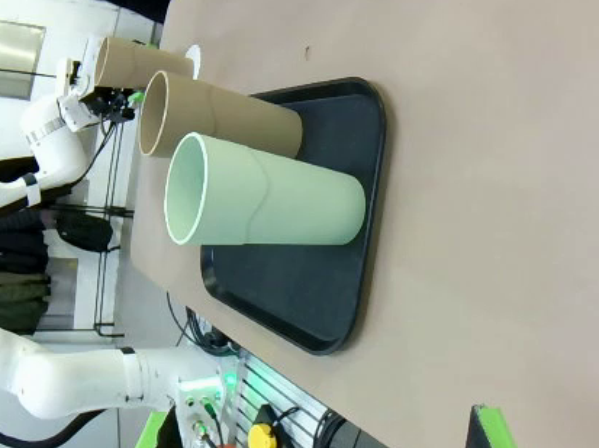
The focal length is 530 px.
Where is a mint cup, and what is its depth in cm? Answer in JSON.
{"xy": [232, 193], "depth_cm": 37.7}
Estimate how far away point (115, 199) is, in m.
4.074
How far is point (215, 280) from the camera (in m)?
0.704
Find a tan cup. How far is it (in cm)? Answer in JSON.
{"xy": [182, 105], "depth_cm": 45.9}
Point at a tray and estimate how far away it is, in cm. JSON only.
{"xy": [300, 290], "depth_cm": 54.5}
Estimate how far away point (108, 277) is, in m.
4.219
